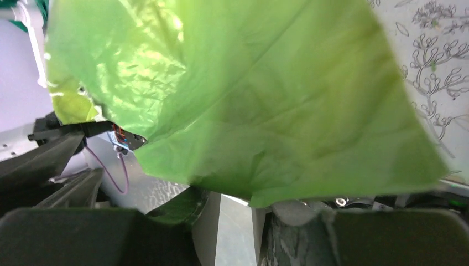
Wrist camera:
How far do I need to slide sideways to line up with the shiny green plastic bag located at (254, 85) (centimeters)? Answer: 0.8 centimeters right
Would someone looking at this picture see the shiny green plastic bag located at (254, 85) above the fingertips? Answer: yes
